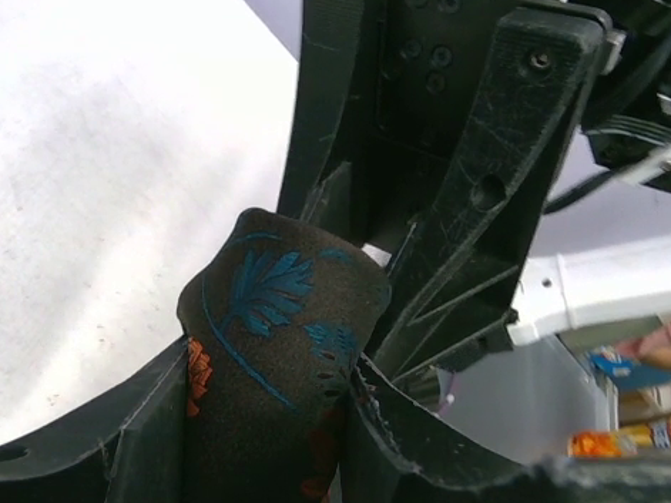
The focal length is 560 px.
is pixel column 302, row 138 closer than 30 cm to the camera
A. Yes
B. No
A
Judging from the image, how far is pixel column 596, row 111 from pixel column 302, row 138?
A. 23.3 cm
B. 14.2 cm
B
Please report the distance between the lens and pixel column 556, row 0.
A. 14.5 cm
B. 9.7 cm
A
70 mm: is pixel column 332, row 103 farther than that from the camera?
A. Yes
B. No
A
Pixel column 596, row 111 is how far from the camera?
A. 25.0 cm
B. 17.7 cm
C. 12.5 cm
A
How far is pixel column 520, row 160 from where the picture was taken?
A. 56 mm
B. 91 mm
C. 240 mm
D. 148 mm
D
